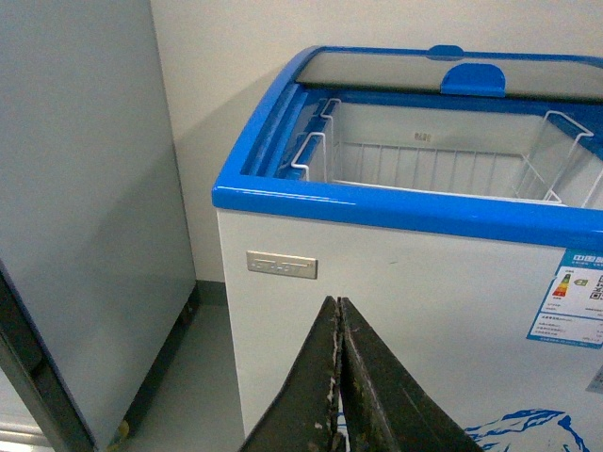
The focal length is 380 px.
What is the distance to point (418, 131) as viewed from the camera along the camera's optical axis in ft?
2.592

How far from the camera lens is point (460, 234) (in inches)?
12.52

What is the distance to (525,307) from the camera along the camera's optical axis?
0.348 m

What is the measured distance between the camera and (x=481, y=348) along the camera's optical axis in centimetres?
38.5

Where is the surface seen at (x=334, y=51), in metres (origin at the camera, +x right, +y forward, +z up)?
(0.067, 0.748, 0.360)

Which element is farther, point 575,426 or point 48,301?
point 48,301

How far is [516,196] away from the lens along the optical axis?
0.775 meters

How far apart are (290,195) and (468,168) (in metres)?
0.620

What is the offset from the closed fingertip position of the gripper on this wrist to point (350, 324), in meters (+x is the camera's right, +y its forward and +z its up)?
(0.002, -0.016, 0.000)

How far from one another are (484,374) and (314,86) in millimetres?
426

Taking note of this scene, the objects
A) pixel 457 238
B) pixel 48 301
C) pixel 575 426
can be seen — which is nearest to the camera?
pixel 457 238

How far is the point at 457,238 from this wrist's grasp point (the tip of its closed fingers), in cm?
25.5

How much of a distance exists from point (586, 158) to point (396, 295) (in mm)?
427

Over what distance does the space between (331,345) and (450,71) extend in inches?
20.11

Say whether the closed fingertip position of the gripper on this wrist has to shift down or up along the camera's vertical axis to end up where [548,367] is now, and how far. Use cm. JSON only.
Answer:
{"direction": "down", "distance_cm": 11.8}

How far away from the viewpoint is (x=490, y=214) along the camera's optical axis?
307 mm

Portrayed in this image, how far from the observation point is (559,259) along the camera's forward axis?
31.5 centimetres

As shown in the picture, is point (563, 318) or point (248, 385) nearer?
point (563, 318)

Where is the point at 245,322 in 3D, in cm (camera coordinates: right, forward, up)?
(-6.5, 43.7, -10.6)

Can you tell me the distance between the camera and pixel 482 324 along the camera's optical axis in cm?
36.8

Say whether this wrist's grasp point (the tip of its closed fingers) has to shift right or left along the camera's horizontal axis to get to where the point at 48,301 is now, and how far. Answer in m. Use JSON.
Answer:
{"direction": "left", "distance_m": 0.414}

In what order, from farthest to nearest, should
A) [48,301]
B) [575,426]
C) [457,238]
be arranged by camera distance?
[48,301] > [575,426] > [457,238]

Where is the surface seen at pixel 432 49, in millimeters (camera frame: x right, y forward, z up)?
(254, 721, 351)

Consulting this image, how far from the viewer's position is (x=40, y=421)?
0.645m

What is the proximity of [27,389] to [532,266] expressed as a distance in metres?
0.729

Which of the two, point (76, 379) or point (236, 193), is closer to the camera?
point (236, 193)

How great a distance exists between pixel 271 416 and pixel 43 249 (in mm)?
647
